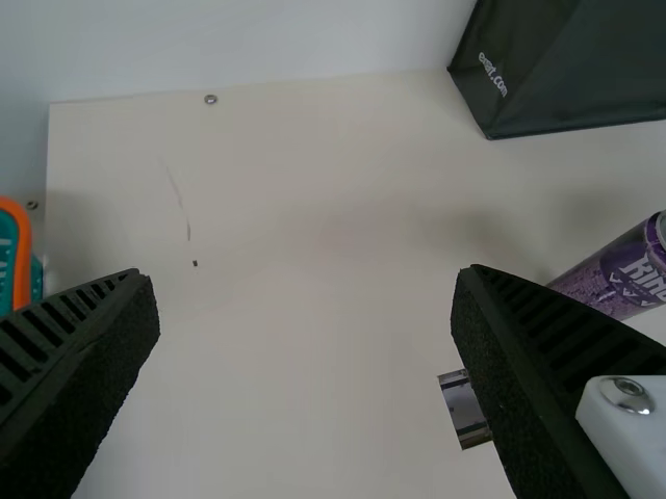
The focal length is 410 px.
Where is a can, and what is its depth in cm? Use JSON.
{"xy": [623, 271], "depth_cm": 28.7}
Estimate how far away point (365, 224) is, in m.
0.414
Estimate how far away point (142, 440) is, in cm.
30.3
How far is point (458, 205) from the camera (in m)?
0.440
